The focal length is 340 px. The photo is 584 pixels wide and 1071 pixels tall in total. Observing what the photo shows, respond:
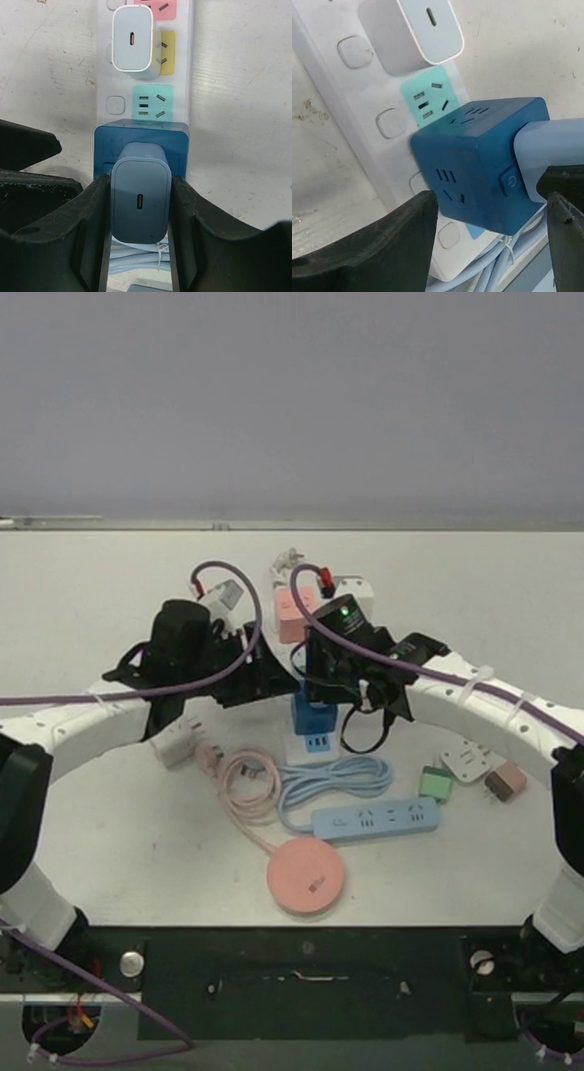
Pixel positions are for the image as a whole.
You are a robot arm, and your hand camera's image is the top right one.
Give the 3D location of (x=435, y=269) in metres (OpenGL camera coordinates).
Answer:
(-0.002, -0.083, -0.229)

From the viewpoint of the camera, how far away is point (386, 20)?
6.72 inches

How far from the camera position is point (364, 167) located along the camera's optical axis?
0.724ft

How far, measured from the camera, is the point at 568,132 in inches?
5.75

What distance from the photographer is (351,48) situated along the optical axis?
0.621 feet

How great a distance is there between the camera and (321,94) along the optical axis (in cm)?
20.9

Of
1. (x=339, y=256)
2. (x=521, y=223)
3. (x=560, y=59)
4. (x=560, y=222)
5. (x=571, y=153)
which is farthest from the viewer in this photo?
(x=560, y=59)

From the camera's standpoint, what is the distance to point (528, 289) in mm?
286

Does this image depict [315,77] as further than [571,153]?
Yes

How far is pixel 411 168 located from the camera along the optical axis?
0.212 m

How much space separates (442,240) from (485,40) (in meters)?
0.159

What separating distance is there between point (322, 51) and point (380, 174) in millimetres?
72

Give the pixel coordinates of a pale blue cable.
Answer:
(482, 291)

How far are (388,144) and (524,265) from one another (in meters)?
0.189

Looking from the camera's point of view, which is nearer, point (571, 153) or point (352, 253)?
point (352, 253)

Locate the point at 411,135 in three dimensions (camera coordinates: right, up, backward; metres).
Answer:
(-0.015, 0.006, -0.210)

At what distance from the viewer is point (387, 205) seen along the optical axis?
228 millimetres

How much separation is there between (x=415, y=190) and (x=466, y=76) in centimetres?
10.2
